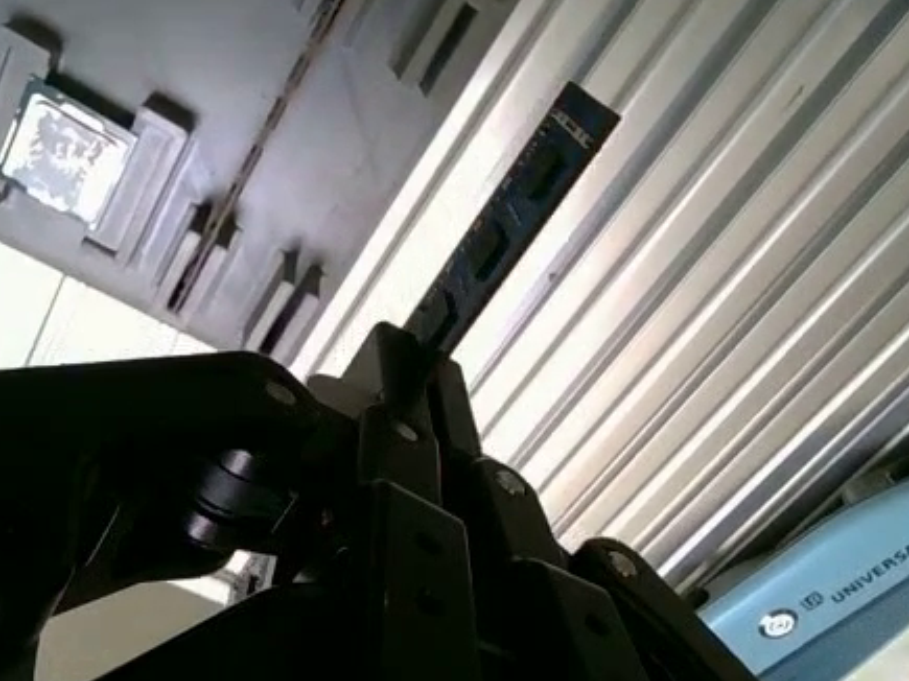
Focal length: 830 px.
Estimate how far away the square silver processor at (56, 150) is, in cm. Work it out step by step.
Real size ≈ 3.7 cm
Edges: (13, 127), (118, 183)
Size in pixels = √((118 − 13)² + (183 − 127)²) = 119 px
Depth = focal length × real size / size in pixels = 830 × 3.7 / 119 = 25.8 cm
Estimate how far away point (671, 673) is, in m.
0.101
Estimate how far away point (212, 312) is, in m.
0.313
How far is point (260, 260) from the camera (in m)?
0.304
